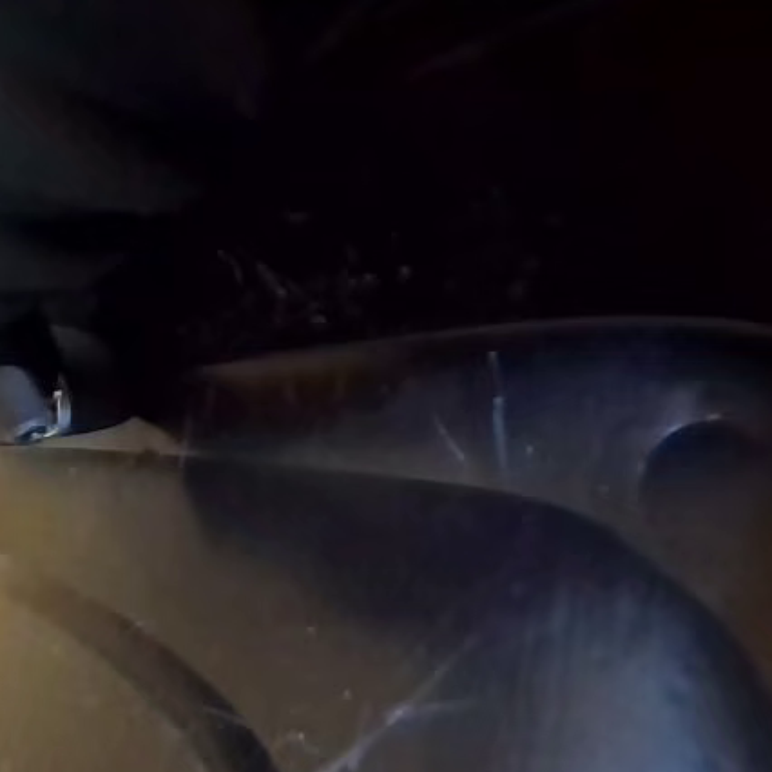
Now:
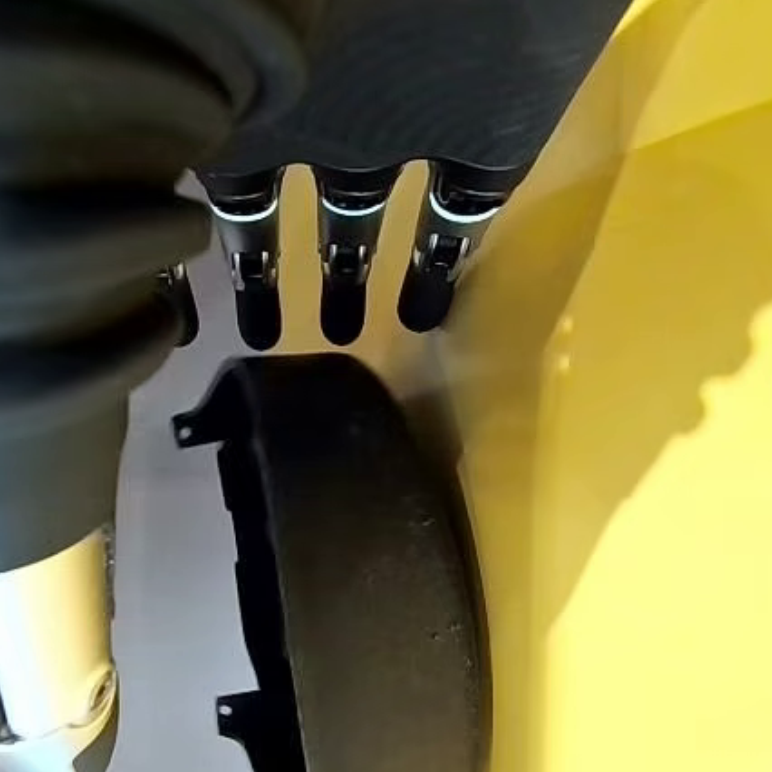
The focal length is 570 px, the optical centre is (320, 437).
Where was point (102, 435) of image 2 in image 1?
on the gripper
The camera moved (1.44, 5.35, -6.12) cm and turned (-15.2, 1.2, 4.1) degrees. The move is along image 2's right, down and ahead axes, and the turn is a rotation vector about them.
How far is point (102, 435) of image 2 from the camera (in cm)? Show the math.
Match in image 1: it moves with the camera, so can't triangulate
Depth ≈ 6.7 cm
